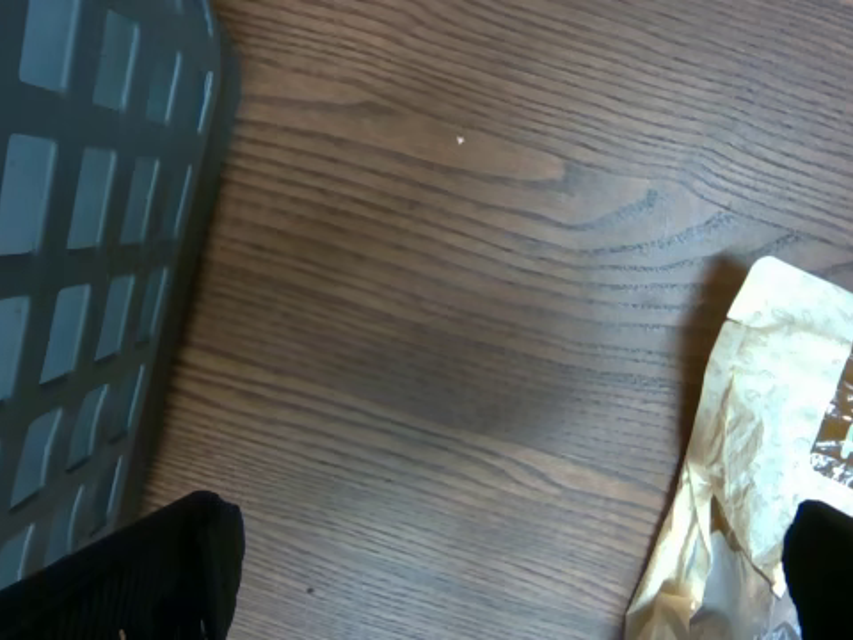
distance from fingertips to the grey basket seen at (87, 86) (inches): 5.4
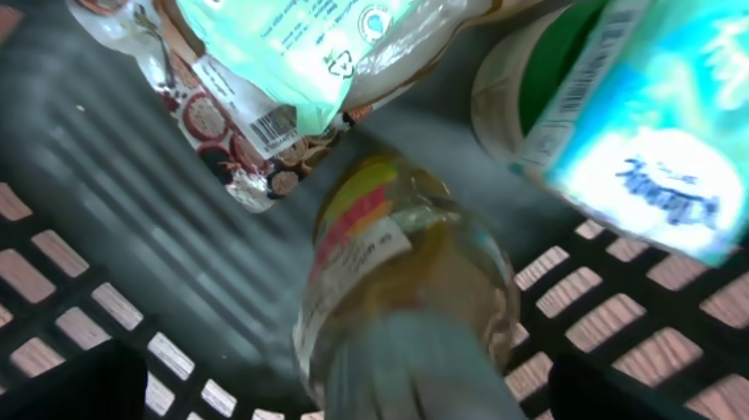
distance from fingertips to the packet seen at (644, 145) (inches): 3.4
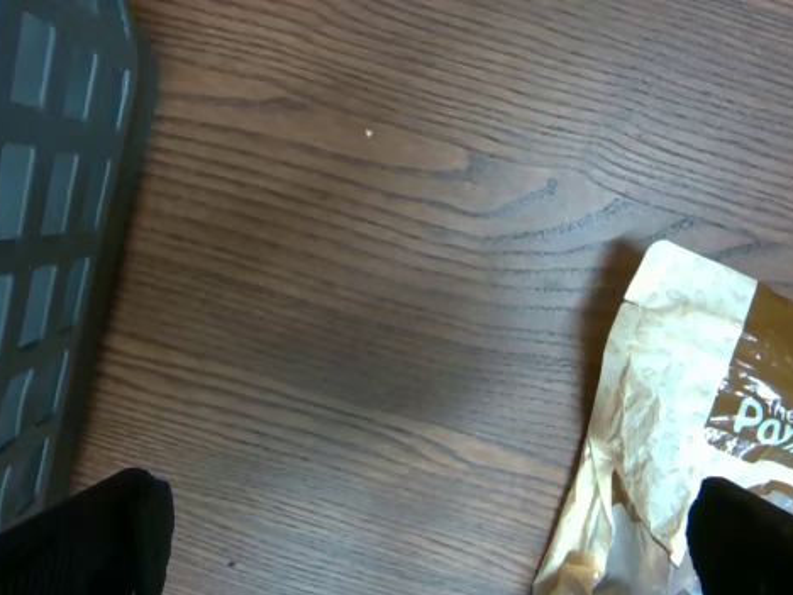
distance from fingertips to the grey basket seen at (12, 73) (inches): 5.6
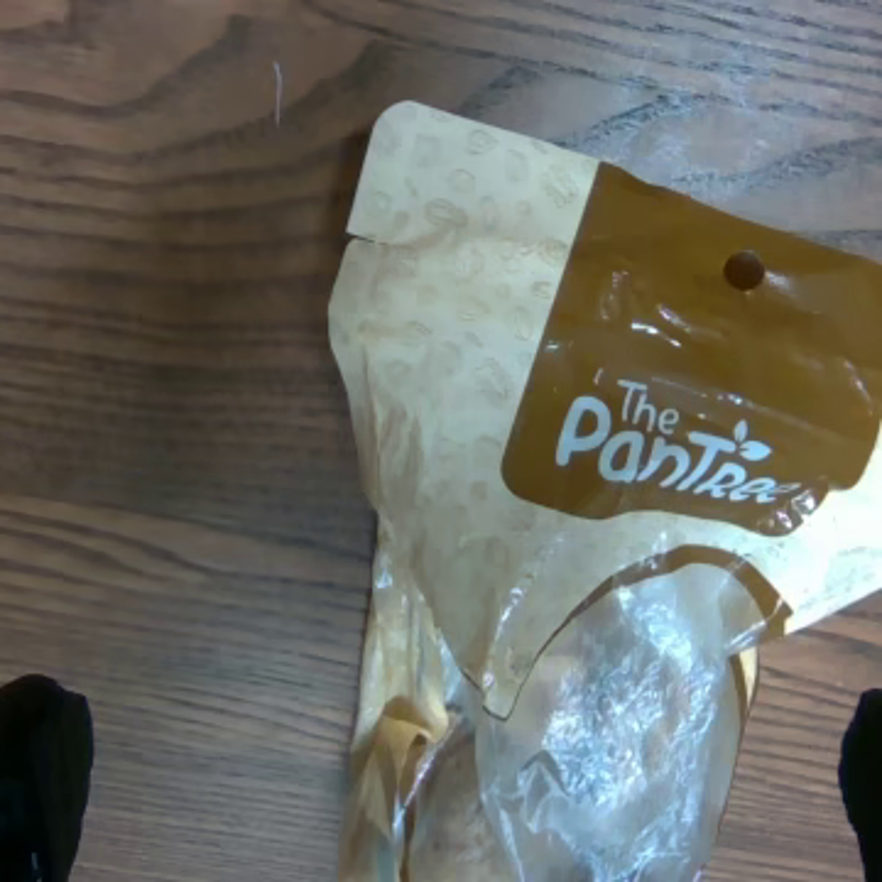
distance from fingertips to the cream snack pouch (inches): 3.1
